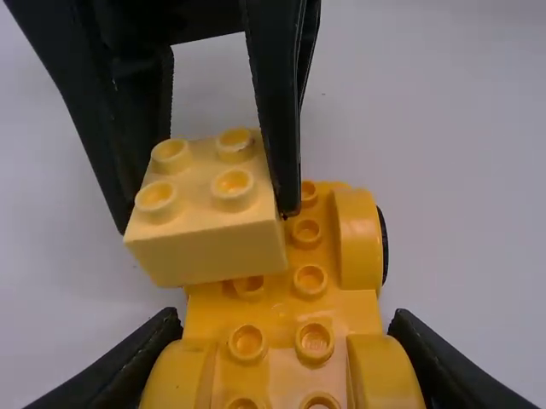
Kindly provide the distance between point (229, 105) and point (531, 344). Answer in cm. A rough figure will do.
16 cm
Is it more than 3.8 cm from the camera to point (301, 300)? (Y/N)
Y
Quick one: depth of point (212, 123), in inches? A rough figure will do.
7 in
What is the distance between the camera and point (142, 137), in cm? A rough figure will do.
9 cm
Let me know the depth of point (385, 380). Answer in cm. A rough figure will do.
7 cm
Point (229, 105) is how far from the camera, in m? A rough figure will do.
0.18 m
